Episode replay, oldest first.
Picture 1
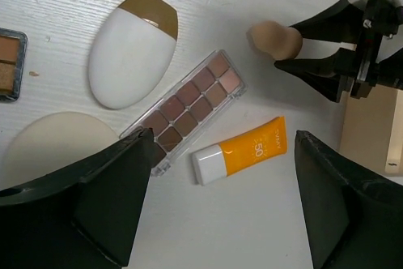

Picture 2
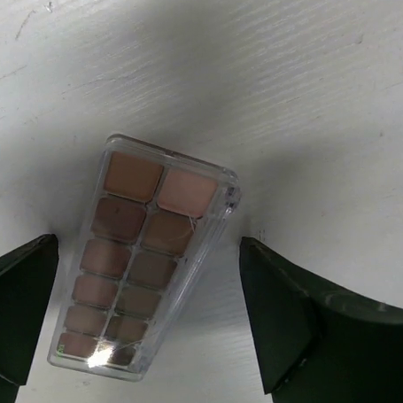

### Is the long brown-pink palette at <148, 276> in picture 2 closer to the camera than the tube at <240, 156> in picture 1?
yes

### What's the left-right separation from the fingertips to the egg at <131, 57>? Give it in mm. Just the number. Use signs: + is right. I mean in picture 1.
-79

